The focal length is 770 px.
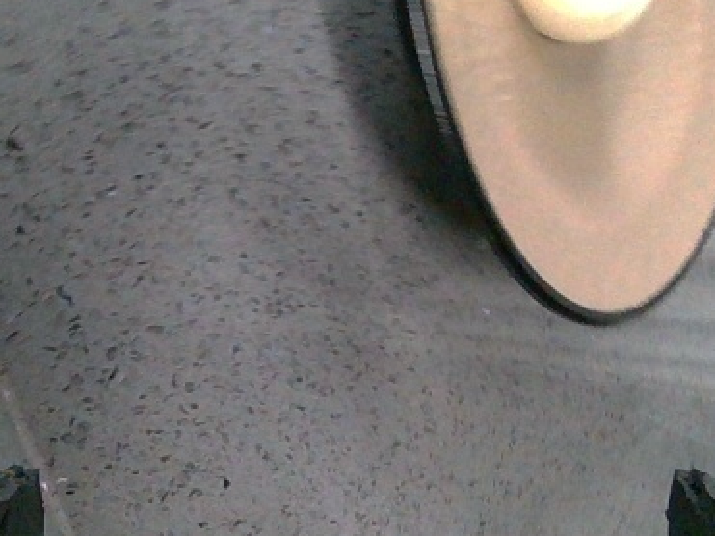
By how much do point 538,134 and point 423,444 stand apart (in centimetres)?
10.3

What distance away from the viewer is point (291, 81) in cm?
19.7

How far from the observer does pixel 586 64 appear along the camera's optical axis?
26.5cm

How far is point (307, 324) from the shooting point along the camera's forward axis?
0.204 meters

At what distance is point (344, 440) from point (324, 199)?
0.068 m

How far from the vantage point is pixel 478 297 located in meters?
0.267

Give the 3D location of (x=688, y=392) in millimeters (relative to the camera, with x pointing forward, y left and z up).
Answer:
(428, -177, -67)

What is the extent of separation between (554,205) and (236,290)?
10.3 cm

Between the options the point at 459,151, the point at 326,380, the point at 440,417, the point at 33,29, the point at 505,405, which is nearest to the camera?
the point at 33,29

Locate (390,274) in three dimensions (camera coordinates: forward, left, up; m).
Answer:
(0.230, -0.009, -0.002)

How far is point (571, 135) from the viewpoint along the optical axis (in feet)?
0.846

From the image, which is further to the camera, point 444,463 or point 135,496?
point 444,463

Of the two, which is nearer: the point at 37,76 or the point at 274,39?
the point at 37,76

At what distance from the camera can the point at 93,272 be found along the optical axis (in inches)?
6.16

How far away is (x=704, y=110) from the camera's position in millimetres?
301

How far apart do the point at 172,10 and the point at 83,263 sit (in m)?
0.060

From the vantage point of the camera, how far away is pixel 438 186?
0.245m

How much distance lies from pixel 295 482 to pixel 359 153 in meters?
0.092

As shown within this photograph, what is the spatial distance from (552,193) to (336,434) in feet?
0.317

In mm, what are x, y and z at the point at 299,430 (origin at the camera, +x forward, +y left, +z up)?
(204, 16, -44)

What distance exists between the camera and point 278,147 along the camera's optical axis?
194mm

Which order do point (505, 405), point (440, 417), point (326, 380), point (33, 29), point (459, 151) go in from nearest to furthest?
point (33, 29) < point (459, 151) < point (326, 380) < point (440, 417) < point (505, 405)
